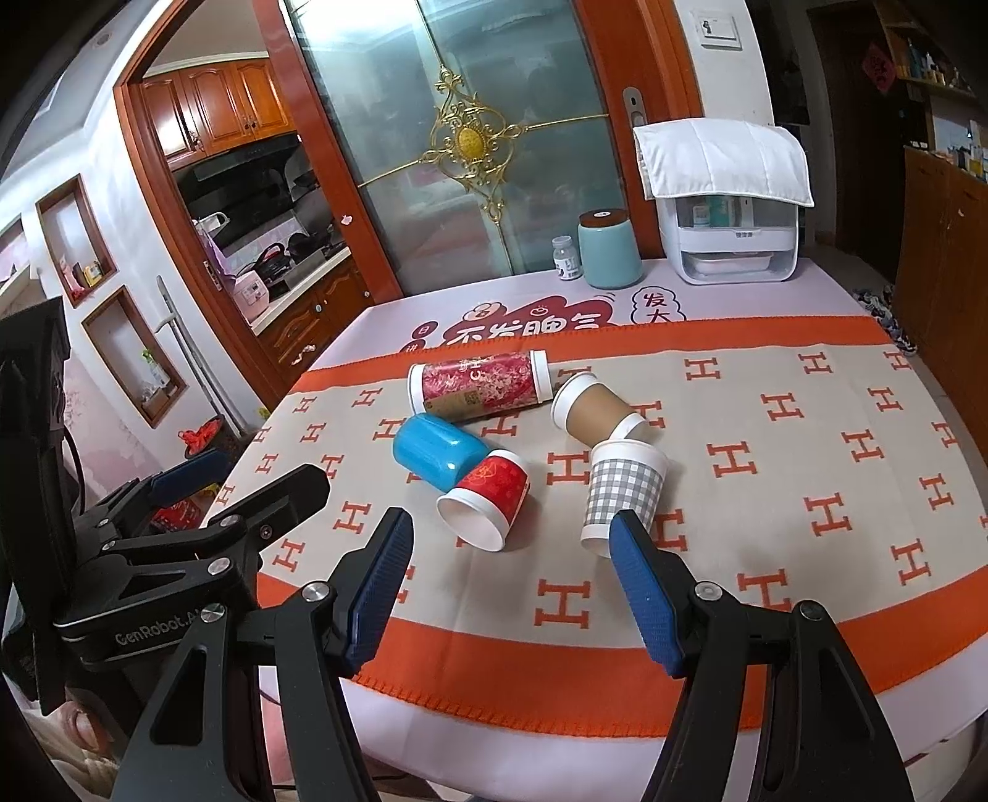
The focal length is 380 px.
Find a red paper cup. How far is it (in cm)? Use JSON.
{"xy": [486, 498], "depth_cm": 32.5}
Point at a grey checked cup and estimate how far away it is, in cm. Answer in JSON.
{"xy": [622, 495], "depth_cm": 29.0}
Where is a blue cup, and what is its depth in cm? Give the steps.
Pixel: (436, 452)
Edge pixels: (419, 477), (455, 425)
Size in pixels = √((455 - 419)² + (477 - 425)²) = 63 px
Actual size ≈ 6.9 cm
Distance from the camera = focal length × actual size / size in pixels = 380 × 6.9 / 63 = 41.6 cm
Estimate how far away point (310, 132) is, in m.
0.619
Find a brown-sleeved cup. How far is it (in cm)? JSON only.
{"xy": [598, 412], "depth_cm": 36.8}
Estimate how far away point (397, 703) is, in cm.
25.8
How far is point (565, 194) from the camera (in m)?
0.723
